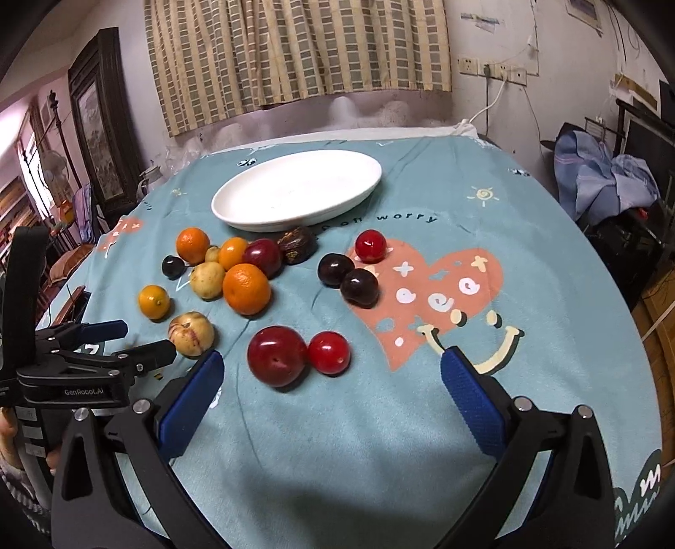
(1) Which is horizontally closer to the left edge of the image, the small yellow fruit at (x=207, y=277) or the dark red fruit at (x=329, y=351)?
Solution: the small yellow fruit
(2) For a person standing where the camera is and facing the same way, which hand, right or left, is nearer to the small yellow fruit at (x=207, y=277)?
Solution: left
